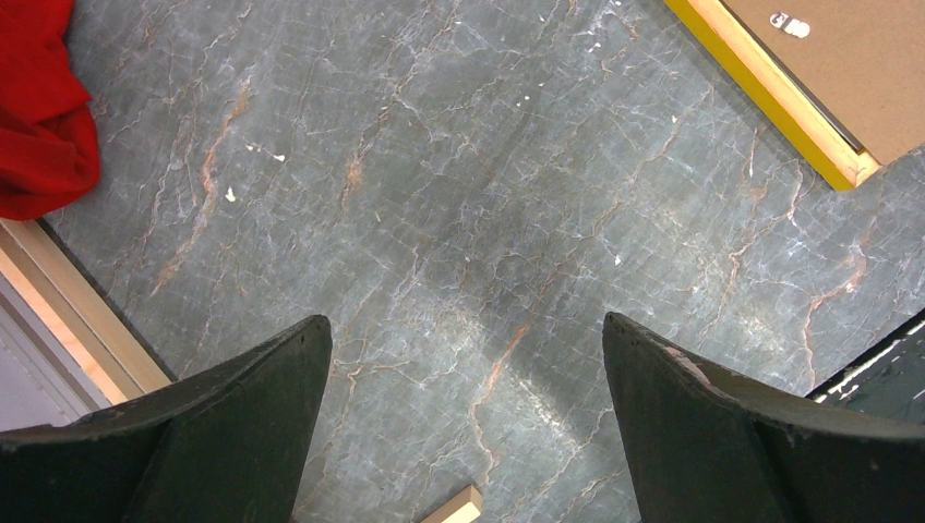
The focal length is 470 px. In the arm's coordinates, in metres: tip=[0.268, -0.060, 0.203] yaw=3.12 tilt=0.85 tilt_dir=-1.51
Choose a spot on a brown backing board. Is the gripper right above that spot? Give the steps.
Brown backing board: pixel (855, 62)
Where the gripper would land: (492, 280)
Offset right in the image ≈ 0.233 m
Offset up in the image ≈ 0.140 m
Image right, in the arm's axes = (cos(yaw), sin(yaw)) = (cos(3.12), sin(3.12)) = (-1.000, 0.022)
Image up, in the arm's axes = (-sin(yaw), cos(yaw)) = (-0.022, -1.000)
Move = offset right × image right + offset up × image up = 0.233 × (-1.000, 0.022) + 0.140 × (-0.022, -1.000) = (-0.236, -0.135) m
New position = tip + move = (0.268, -0.060) + (-0.236, -0.135) = (0.032, -0.195) m
Length of the move = √((-0.236)² + (-0.135)²) = 0.272 m
Lined up (within 0.02 m)? 0.272 ≥ 0.02, so no
